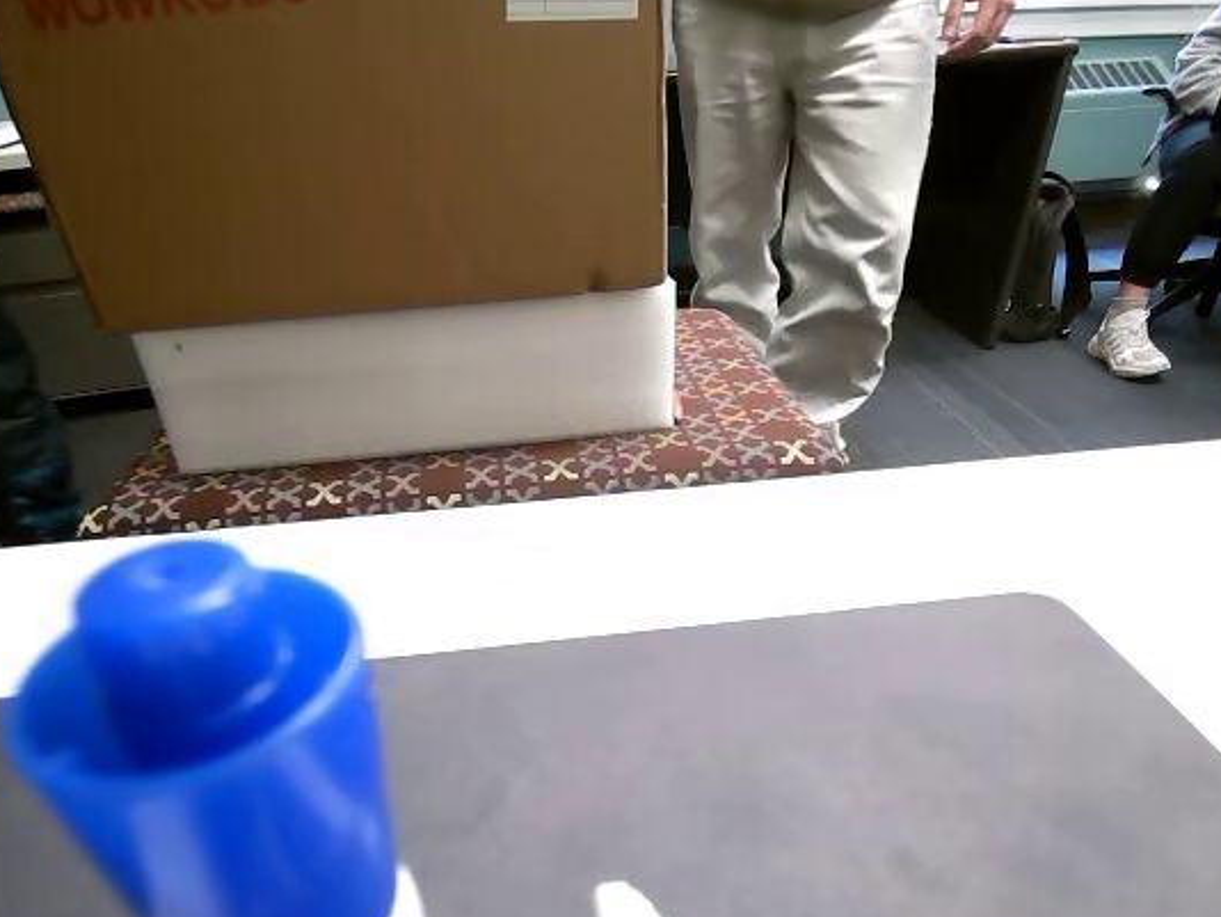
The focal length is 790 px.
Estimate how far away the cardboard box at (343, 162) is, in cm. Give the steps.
True size ≈ 40.1 cm
Endpoints: (35, 162), (661, 162)
Size in the image = 661 - 35 = 626 px
Distance from the camera = focal length × true size / size in the image = 790 × 40.1 / 626 = 50.6 cm
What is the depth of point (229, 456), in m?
0.627
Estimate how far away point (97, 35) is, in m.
0.466
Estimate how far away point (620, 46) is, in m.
0.480
